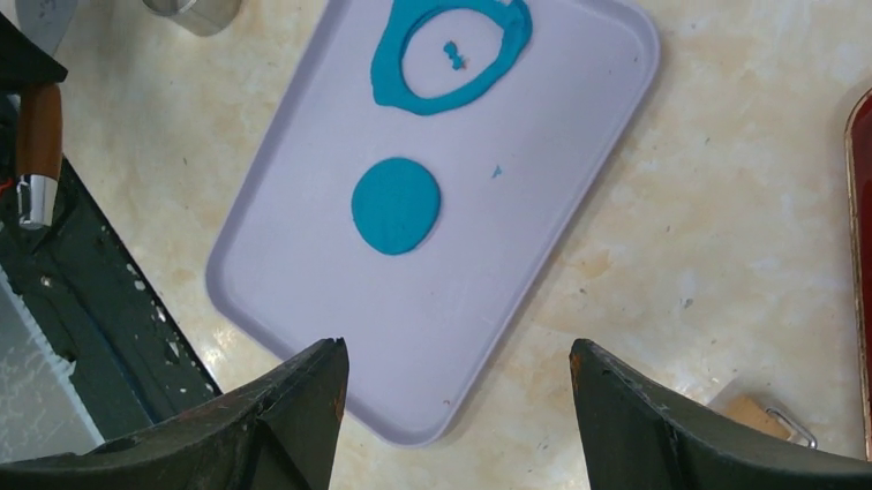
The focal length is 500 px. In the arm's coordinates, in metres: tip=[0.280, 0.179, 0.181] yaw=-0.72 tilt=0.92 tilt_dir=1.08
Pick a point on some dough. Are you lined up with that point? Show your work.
Dough: at (517, 23)
Going straight down, the gripper lands at: (537, 318)
Error right in the picture ≈ -0.012 m
Error up in the picture ≈ 0.184 m
Picture right, in the arm's axes = (cos(yaw), sin(yaw)) = (cos(-0.72), sin(-0.72)) = (0.752, -0.659)
Picture up, in the arm's axes = (-sin(yaw), cos(yaw)) = (0.659, 0.752)
Move = error right × picture right + error up × picture up = -0.012 × (0.752, -0.659) + 0.184 × (0.659, 0.752) = (0.112, 0.146) m
New position = tip + move = (0.280, 0.179) + (0.112, 0.146) = (0.392, 0.325) m
Length of the move = √(0.112² + 0.146²) = 0.184 m
Lined up (within 0.02 m)? 0.184 ≥ 0.02, so no
